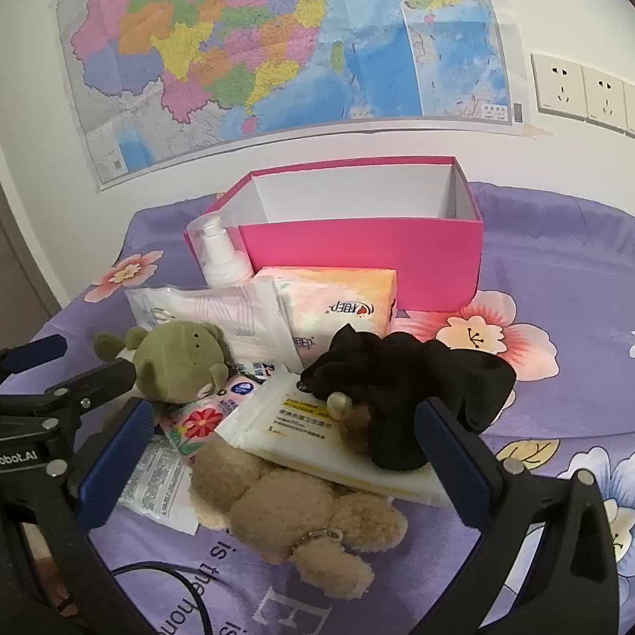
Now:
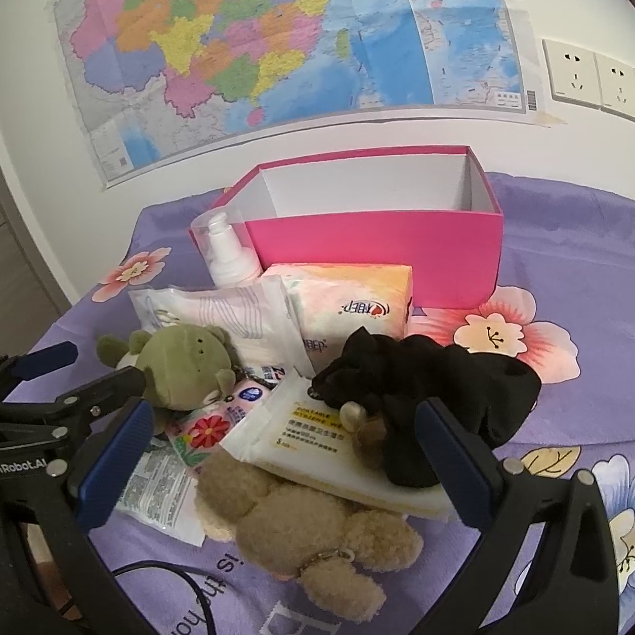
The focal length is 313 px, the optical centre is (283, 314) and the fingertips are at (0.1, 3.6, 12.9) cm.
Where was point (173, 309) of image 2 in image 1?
[169, 308]
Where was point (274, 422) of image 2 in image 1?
[266, 412]
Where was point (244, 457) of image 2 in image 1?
[238, 443]
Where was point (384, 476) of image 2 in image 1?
[370, 460]
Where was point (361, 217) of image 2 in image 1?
[349, 222]
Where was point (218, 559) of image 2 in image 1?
[212, 546]
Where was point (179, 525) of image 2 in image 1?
[173, 514]
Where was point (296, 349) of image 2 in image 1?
[286, 345]
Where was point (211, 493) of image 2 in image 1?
[206, 479]
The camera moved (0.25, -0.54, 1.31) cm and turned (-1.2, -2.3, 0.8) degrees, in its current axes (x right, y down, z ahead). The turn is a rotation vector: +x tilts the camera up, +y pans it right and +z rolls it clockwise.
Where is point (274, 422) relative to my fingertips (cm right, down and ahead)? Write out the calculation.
In image 1: (266, 412)
Lens distortion: too large to triangulate
Depth by eye ≈ 15.3 cm
Right of the camera ≈ -0.5 cm
Down from the camera ≈ 5.5 cm
Offset = (right, down, depth) − fingertips = (-0.5, 5.5, 15.3) − (0.1, 3.6, 12.9) = (-0.6, 1.9, 2.4) cm
Between the fingers? no
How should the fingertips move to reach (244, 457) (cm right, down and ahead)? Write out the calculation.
In image 1: (238, 443)
Lens distortion: too large to triangulate
Depth by eye ≈ 13.5 cm
Right of the camera ≈ -1.8 cm
Down from the camera ≈ 6.7 cm
Offset = (right, down, depth) − fingertips = (-1.8, 6.7, 13.5) − (0.1, 3.6, 12.9) = (-1.9, 3.1, 0.6) cm
Between the fingers? no
